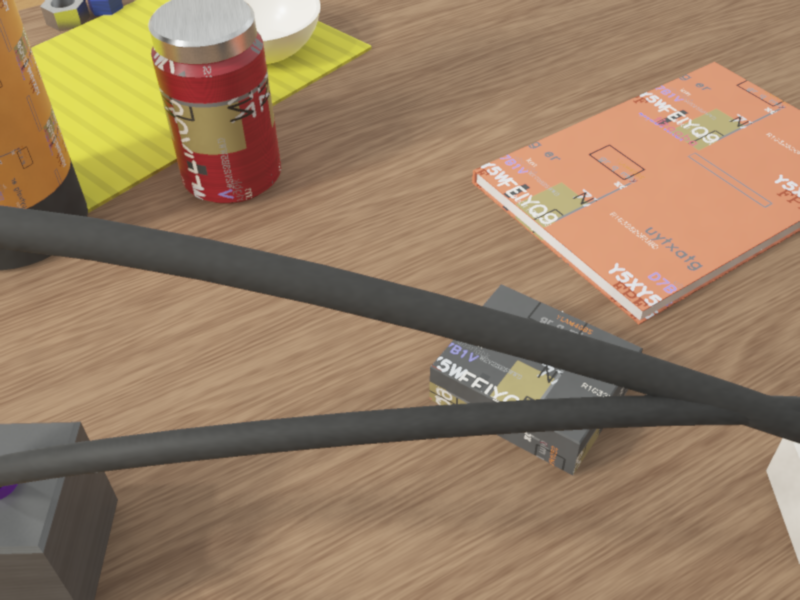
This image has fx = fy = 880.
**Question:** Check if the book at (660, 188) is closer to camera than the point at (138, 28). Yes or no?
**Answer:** Yes.

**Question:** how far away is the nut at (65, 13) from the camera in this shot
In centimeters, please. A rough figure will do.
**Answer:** 73 cm.

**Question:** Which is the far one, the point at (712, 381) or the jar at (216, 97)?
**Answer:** The jar at (216, 97).

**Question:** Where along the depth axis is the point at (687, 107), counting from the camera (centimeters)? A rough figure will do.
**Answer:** 63 cm.

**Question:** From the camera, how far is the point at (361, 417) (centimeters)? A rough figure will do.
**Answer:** 25 cm.

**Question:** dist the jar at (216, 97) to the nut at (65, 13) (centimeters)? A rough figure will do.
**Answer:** 30 cm.

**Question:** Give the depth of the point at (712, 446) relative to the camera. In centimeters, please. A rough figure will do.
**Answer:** 44 cm.

